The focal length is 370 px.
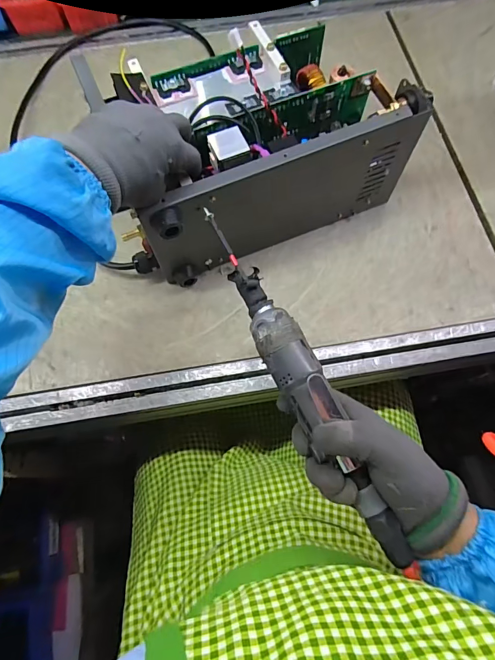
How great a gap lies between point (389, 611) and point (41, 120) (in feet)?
2.356

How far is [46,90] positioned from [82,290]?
36.6cm

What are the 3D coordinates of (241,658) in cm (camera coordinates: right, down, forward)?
(-0.3, 18.2, 20.8)

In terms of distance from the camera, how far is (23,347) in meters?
0.220

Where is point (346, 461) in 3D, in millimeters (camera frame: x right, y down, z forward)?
(76, 101, 286)

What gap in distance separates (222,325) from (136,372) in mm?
119

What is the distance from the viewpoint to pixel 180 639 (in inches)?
8.92

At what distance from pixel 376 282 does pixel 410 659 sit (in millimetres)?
381

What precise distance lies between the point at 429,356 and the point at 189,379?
28.9 centimetres

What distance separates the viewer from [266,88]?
0.445 meters

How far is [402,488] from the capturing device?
264 millimetres

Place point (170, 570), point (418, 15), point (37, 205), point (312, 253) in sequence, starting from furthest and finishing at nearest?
point (418, 15), point (312, 253), point (170, 570), point (37, 205)

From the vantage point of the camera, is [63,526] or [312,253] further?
[63,526]

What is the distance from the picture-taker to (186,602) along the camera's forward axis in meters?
0.362

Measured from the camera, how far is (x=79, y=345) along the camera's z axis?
46.3 centimetres

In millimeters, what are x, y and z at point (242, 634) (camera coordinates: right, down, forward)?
(-3, 182, 223)

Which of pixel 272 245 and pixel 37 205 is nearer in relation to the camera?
pixel 37 205

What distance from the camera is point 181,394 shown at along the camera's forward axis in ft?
1.462

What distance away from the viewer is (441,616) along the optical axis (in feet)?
0.740

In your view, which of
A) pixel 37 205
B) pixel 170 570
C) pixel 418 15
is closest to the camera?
pixel 37 205

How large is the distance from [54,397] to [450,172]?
24.28 inches

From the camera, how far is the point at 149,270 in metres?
0.474

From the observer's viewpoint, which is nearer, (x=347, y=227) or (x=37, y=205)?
(x=37, y=205)
